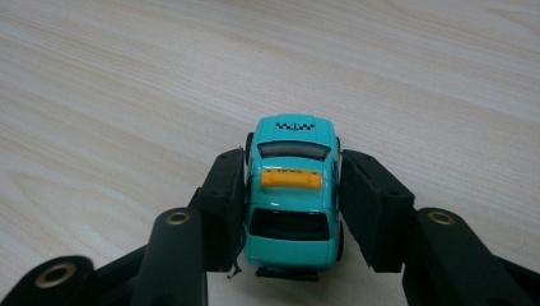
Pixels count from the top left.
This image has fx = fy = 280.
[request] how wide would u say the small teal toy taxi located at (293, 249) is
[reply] 2.9 centimeters
